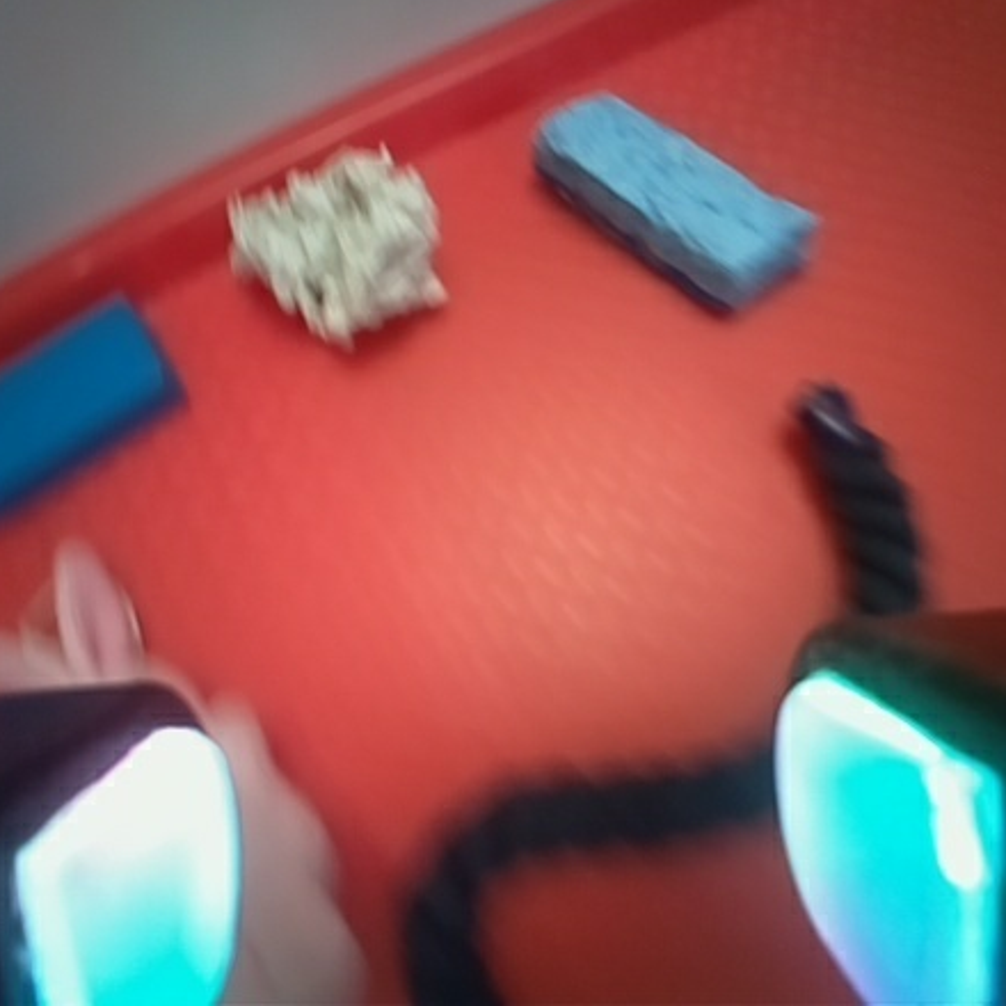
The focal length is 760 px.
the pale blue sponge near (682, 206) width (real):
2.9cm.
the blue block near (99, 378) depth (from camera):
18.3cm.
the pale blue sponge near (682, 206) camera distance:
17.9cm.
